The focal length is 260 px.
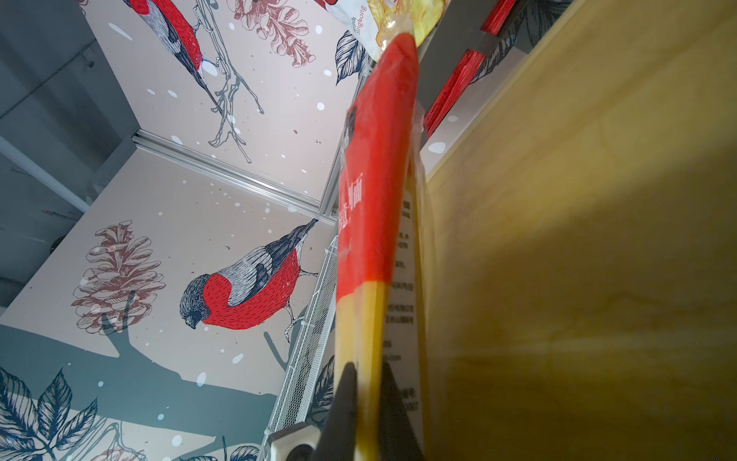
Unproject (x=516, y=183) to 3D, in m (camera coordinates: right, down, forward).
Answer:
(0.068, -0.018, 0.119)

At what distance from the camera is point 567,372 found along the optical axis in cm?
7.4

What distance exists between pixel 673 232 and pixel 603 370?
0.116 feet

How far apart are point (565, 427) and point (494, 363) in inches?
1.15

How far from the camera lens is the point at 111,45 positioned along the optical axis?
20.14 inches

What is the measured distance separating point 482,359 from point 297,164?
642 millimetres

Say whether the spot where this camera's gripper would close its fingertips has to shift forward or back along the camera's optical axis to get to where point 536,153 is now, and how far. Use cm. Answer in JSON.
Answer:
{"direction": "forward", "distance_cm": 1.8}

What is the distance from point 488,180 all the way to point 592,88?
54 millimetres

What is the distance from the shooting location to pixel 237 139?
64.4 cm

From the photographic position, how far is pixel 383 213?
0.088 meters

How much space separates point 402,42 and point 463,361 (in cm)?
13.3

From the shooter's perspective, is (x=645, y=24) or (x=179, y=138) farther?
(x=179, y=138)

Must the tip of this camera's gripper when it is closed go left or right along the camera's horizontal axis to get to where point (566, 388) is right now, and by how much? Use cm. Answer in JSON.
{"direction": "right", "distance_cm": 5.7}

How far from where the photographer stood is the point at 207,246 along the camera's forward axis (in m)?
0.673

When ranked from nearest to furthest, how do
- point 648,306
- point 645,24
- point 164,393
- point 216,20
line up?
point 648,306 < point 645,24 < point 216,20 < point 164,393

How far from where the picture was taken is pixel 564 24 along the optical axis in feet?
0.406

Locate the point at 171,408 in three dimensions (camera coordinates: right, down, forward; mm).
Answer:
(-406, 355, 537)

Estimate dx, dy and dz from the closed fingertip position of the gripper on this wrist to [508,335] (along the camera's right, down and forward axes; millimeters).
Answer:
(53, -13, 2)

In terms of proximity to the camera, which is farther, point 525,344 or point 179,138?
point 179,138

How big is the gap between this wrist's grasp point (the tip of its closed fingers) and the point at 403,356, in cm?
1.9

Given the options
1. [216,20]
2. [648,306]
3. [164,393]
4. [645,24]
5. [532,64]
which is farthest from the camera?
[164,393]

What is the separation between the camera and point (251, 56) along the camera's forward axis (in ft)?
1.537

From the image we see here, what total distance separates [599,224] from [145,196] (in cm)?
87.3

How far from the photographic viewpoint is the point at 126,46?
50.9cm

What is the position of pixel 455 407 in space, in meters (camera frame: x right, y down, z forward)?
(0.038, 0.072, 0.110)

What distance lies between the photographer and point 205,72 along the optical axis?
51.4 centimetres

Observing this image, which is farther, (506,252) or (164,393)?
(164,393)
